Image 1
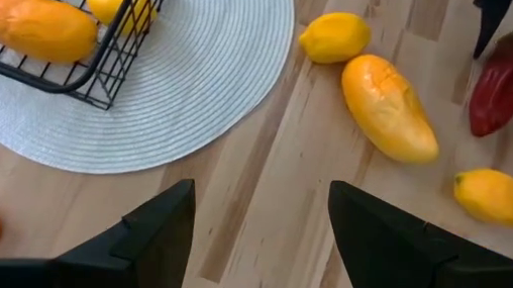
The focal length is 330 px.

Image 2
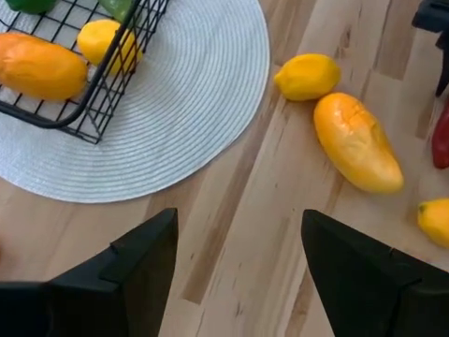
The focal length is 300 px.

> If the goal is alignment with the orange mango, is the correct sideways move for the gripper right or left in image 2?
left
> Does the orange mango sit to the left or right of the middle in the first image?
left
